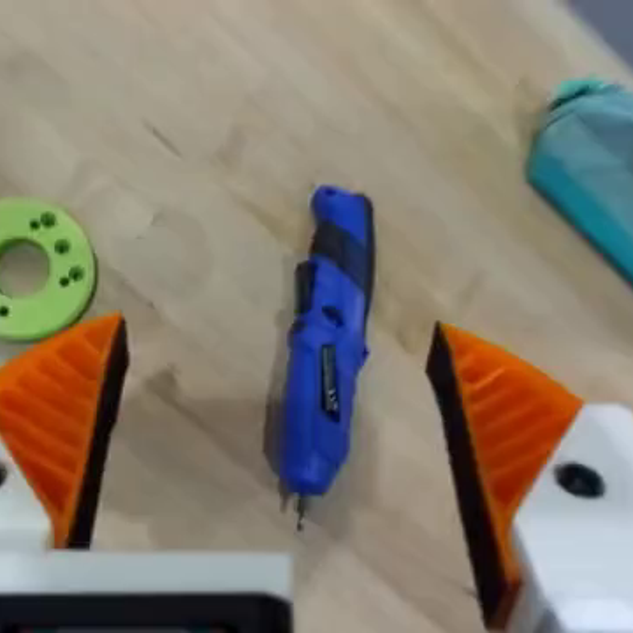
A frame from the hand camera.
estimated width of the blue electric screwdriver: 45 millimetres.
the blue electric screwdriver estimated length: 186 millimetres.
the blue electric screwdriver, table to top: 43 millimetres.
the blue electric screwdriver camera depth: 383 millimetres.
